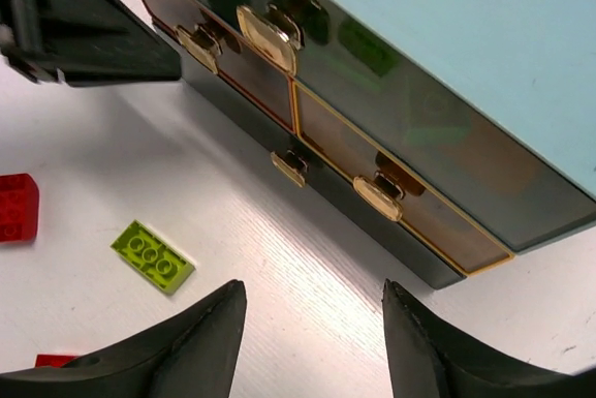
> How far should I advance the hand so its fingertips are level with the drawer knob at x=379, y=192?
10.0cm
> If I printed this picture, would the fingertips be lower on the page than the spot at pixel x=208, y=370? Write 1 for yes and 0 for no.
0
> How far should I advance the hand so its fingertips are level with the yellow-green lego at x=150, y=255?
13.5cm
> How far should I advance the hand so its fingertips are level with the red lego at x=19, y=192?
18.0cm
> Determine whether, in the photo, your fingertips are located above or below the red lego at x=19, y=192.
Below
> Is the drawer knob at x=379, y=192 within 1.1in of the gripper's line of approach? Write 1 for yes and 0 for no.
0
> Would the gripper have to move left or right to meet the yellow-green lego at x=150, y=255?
Left
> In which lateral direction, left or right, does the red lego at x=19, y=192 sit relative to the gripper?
Left
